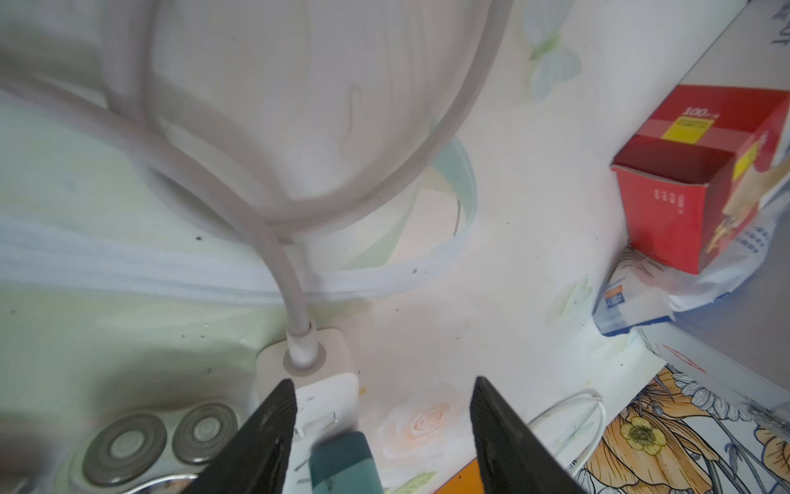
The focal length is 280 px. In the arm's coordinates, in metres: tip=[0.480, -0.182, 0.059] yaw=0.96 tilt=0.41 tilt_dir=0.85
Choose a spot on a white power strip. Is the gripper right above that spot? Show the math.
White power strip: at (327, 386)
Spot straight below the gripper: (347, 304)
Gap right in the picture: about -0.017 m
Gap up in the picture: about -0.014 m
Picture right, in the arm's axes = (cos(yaw), sin(yaw)) = (cos(0.96), sin(0.96)) = (0.574, 0.819)
Picture up, in the arm's axes = (-sin(yaw), cos(yaw)) = (-0.819, 0.574)
Move = gap right * picture right + gap up * picture up = -0.017 * (0.574, 0.819) + (-0.014) * (-0.819, 0.574) = (0.002, -0.022) m
Target = tip + move = (0.480, -0.182) + (0.002, -0.022) = (0.482, -0.204) m
Distance to move = sqrt(0.002^2 + (-0.022)^2) = 0.022 m
Lined up (within 0.02 m)? 0.022 >= 0.02, so no
